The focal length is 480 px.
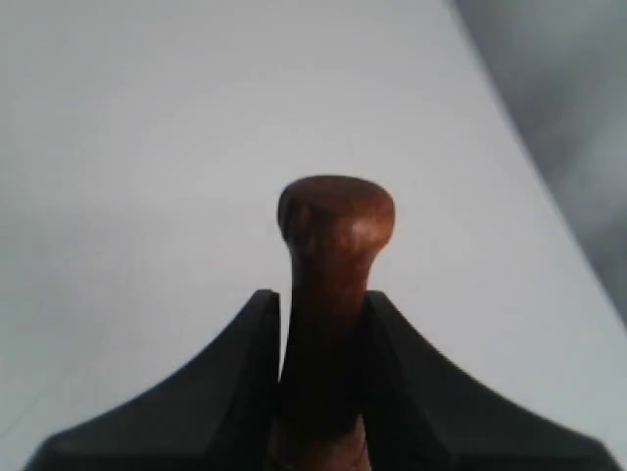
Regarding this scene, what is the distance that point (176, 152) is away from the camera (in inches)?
14.57

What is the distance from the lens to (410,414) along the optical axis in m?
0.066

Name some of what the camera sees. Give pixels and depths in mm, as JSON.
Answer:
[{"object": "pestle", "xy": [336, 220], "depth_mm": 95}]

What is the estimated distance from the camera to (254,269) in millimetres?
353

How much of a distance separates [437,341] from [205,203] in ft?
0.704

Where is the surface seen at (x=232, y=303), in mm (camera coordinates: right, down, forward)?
(-55, 61, 333)

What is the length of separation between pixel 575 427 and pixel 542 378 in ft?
0.148

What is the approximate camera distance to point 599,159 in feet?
1.868

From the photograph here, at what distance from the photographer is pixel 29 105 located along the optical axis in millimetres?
335

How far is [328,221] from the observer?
0.095 metres

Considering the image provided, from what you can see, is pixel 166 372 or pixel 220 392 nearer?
pixel 220 392

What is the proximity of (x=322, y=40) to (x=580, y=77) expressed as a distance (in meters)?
0.309

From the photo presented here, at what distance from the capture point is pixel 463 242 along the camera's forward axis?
1.516 ft

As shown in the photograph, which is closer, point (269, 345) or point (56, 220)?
point (269, 345)

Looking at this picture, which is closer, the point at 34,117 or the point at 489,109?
the point at 34,117

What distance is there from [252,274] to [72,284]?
0.378 ft

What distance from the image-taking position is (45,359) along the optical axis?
0.271 m

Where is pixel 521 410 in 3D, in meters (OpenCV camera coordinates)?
(0.029, 0.027, 0.068)
